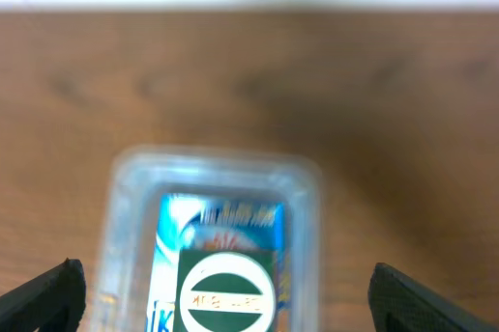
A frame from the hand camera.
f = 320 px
Measured sideways from the fingers, the position of the container at x=215, y=207 is 11 mm to the left.
